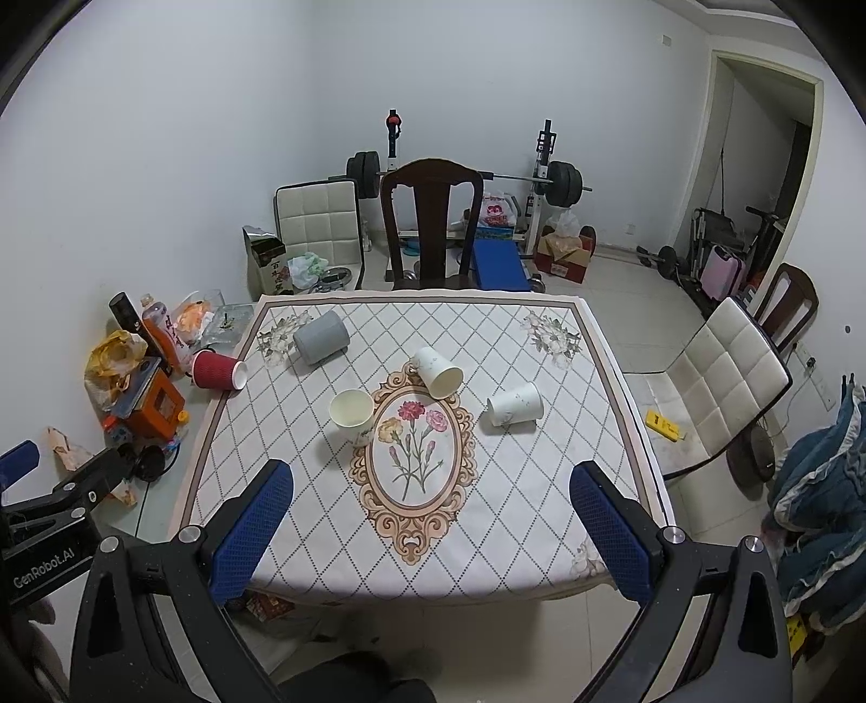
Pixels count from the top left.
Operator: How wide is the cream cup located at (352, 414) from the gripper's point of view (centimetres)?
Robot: roughly 7.0 centimetres
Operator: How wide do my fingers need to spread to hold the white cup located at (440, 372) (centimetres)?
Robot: roughly 6.4 centimetres
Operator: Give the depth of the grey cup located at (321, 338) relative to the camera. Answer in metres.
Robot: roughly 0.663 metres
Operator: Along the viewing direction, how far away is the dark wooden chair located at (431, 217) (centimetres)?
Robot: roughly 131.7 centimetres
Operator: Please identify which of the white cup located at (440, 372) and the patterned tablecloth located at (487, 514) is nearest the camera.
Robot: the patterned tablecloth
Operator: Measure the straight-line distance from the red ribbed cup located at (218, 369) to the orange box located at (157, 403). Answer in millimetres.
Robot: roughly 163 millimetres
